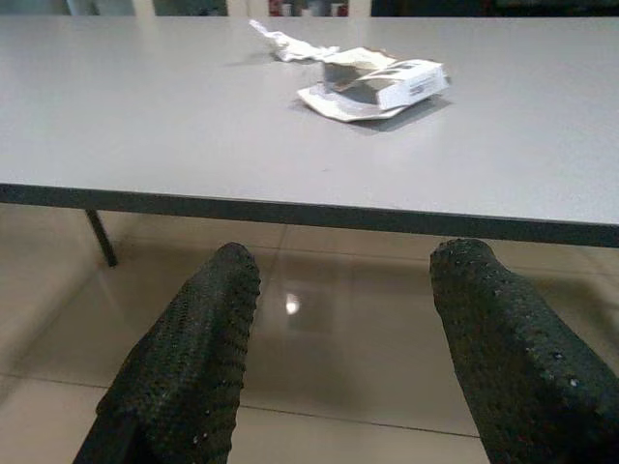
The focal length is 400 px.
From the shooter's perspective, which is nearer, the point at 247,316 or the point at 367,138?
the point at 247,316

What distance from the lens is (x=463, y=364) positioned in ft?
0.267

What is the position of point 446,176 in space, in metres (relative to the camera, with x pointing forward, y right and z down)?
(0.280, 0.095, -0.040)

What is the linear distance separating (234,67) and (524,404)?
49.5cm

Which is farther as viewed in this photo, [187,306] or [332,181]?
[332,181]

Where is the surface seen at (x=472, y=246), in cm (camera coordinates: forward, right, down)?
(9.1, 3.7, 0.3)

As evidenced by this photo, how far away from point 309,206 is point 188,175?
0.099 meters

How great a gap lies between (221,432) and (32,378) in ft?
3.804

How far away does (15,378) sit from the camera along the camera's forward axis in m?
0.958

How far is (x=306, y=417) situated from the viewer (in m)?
0.859

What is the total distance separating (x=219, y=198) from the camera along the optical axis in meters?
0.267

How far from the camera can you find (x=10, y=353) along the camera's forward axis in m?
1.015

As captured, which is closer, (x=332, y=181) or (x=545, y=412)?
(x=545, y=412)

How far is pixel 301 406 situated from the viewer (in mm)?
881

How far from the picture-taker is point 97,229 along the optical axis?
1.222 meters

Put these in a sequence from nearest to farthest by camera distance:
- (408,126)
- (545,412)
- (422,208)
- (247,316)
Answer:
(545,412) < (247,316) < (422,208) < (408,126)

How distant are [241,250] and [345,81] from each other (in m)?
0.301

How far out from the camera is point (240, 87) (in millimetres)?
422

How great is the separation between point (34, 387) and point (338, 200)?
1.041m

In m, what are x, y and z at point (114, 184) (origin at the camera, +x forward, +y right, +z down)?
(0.284, -0.144, -0.035)

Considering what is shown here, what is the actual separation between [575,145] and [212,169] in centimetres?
28.9

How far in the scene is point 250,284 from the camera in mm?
94

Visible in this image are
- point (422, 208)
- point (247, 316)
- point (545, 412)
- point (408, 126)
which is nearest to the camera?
point (545, 412)
